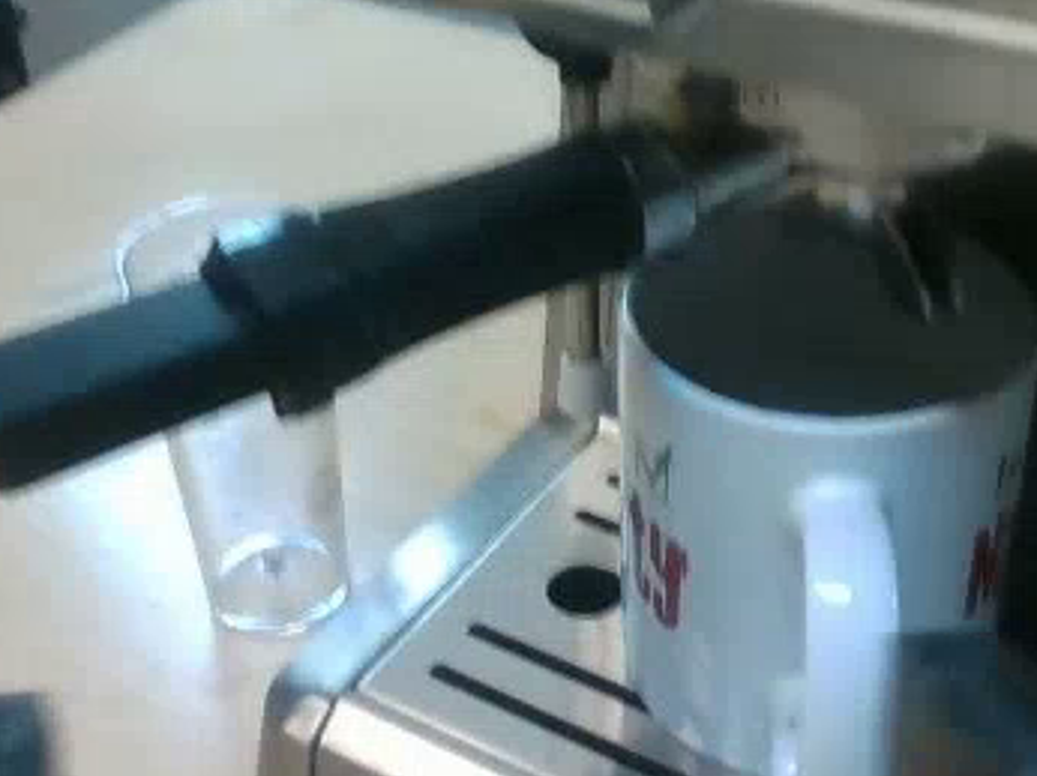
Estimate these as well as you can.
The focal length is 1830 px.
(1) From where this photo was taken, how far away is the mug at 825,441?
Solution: I'd estimate 32.6 cm.
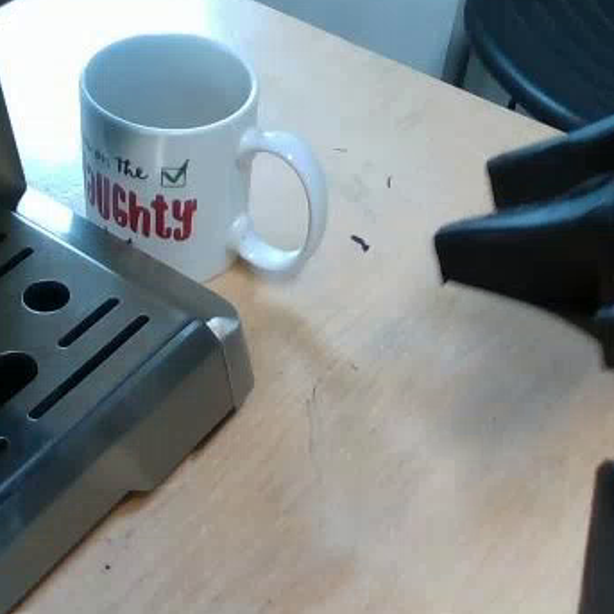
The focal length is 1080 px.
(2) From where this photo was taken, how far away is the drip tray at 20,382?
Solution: I'd estimate 40.7 cm.
